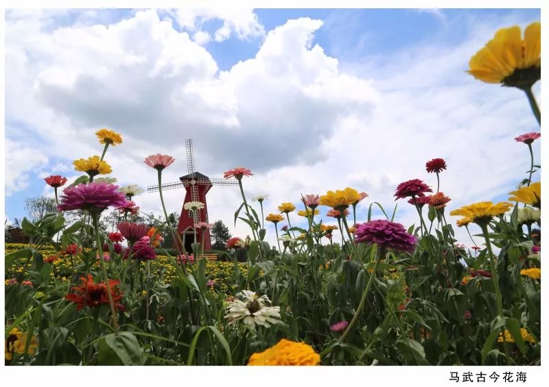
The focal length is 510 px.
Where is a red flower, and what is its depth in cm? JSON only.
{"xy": [95, 293], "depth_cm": 70.3}
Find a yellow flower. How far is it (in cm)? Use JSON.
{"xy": [510, 58], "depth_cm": 55.7}
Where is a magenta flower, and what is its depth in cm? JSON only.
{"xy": [91, 197], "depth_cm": 66.0}
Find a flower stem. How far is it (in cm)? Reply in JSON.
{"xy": [103, 269], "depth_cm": 62.9}
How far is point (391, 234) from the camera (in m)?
0.726
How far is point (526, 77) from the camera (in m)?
0.557
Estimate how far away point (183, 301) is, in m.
0.846
